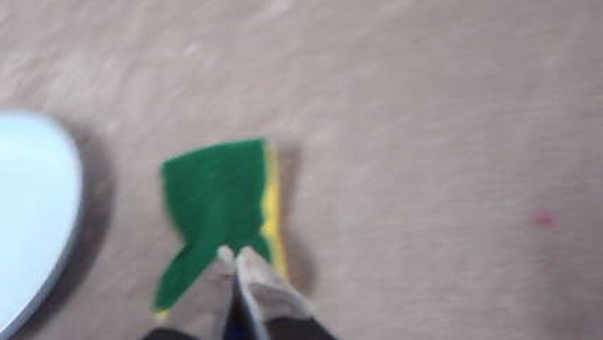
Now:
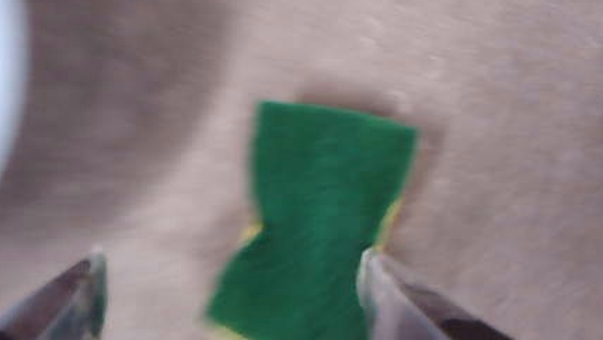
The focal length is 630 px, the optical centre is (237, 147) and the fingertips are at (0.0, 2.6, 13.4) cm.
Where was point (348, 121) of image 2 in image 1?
[219, 149]
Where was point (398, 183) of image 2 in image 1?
[264, 173]
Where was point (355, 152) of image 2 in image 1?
[229, 163]
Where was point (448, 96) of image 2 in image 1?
[293, 131]
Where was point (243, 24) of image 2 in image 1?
[150, 142]
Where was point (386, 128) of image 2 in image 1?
[245, 143]
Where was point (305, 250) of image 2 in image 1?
[213, 235]
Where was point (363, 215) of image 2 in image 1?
[247, 200]
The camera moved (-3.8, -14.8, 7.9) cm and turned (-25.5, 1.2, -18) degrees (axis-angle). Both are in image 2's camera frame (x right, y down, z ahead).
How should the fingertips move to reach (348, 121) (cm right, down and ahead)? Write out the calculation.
Same point in image 1: (219, 149)
Lens distortion: small
Corrected for the turn = (219, 149) rotated by (25.5, -1.2, 18) degrees = (251, -155)
Shift in y = -155 − 121 = -276 px
Pixels from centre = -155 − 147 = -302 px
Depth = (focal length × move down − pixels from centre × move ahead) / shift = (630 × (-14.8) − (-302) × 7.9) / (-276) = (-9324 − (-2385.8)) / (-276) = -6938.2 / (-276) = 25.1 cm
Right of the camera = (x − centre x) × depth / focal length = (348 − 237) × 25.1 / 630 = 4.4 cm
Down from the camera = (y − centre y) × depth / focal length = (121 − 147) × 25.1 / 630 = -1.0 cm
From the fingertips = (right, down, depth) − fingertips = (4.4, -1.0, 25.1) − (0.0, 2.6, 13.4) = (4.4, -3.6, 11.7) cm
Between the fingers? no
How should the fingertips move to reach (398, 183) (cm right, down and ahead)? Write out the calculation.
Same point in image 1: (264, 173)
Lens distortion: small
Corrected for the turn = (264, 173) rotated by (25.5, -1.2, 18) degrees = (289, -111)
Shift in y = -111 − 183 = -294 px
Pixels from centre = -111 − 147 = -258 px
Depth = (focal length × move down − pixels from centre × move ahead) / shift = (630 × (-14.8) − (-258) × 7.9) / (-294) = (-9324 − (-2038.2)) / (-294) = -7285.8 / (-294) = 24.8 cm
Right of the camera = (x − centre x) × depth / focal length = (398 − 237) × 24.8 / 630 = 6.3 cm
Down from the camera = (y − centre y) × depth / focal length = (183 − 147) × 24.8 / 630 = 1.4 cm
From the fingertips = (right, down, depth) − fingertips = (6.3, 1.4, 24.8) − (0.0, 2.6, 13.4) = (6.3, -1.2, 11.4) cm
Between the fingers? no
